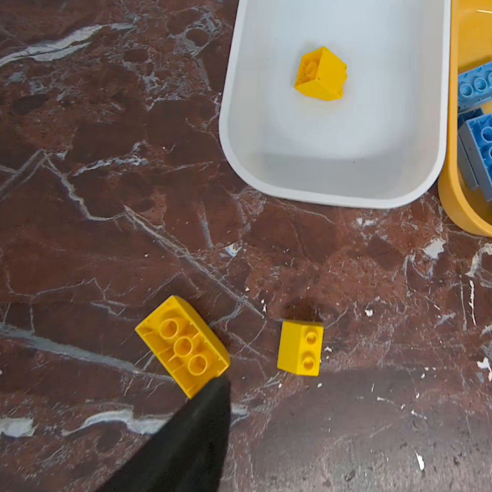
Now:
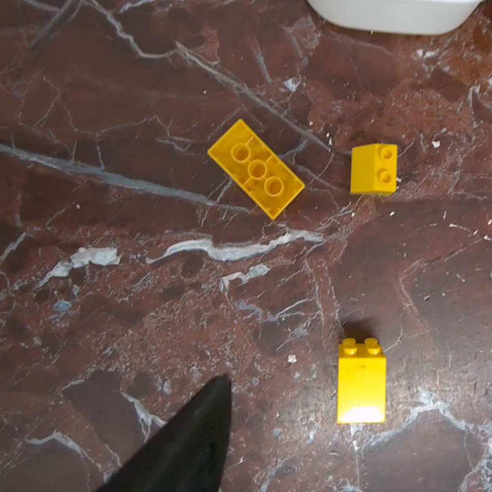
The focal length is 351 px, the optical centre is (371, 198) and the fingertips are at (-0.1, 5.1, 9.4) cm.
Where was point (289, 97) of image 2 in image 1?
[228, 262]
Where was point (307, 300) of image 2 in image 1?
[223, 480]
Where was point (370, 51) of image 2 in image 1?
[311, 219]
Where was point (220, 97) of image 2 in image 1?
[160, 261]
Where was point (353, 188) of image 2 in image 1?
[280, 363]
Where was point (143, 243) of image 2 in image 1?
[61, 413]
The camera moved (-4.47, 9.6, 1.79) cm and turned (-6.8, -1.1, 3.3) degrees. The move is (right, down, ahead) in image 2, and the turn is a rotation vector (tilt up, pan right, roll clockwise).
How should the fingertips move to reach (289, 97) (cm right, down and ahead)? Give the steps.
Match in image 1: (228, 262)
Lens distortion: small, but non-square pixels can throw off triangulation
Estimated depth ≈ 27.6 cm
Right of the camera ≈ -6.5 cm
Down from the camera ≈ -7.4 cm
Offset = (right, down, depth) - fingertips = (-6.5, -7.4, 27.6) - (-0.1, 5.1, 9.4) = (-6.4, -12.5, 18.2) cm
Would closing now pinch that exact spot? no
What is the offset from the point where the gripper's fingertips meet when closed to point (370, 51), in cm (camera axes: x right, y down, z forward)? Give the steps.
Match in image 1: (311, 219)
Lens distortion: small, but non-square pixels can throw off triangulation
Estimated depth ≈ 28.6 cm
Right of the camera ≈ -0.1 cm
Down from the camera ≈ -11.2 cm
Offset = (right, down, depth) - fingertips = (-0.1, -11.2, 28.6) - (-0.1, 5.1, 9.4) = (0.0, -16.3, 19.2) cm
Would closing now pinch that exact spot? no
